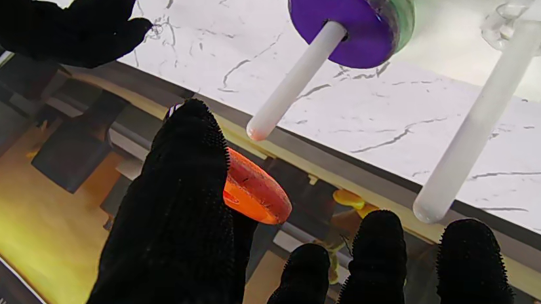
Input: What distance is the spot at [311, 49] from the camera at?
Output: 165 millimeters.
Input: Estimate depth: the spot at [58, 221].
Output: 795 millimeters.
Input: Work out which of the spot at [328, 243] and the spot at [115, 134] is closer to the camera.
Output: The spot at [328, 243].
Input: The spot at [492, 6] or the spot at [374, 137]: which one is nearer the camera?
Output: The spot at [492, 6].
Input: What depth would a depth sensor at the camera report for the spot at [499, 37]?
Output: 146 millimeters.
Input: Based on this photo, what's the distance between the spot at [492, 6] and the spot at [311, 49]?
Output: 72 millimeters.
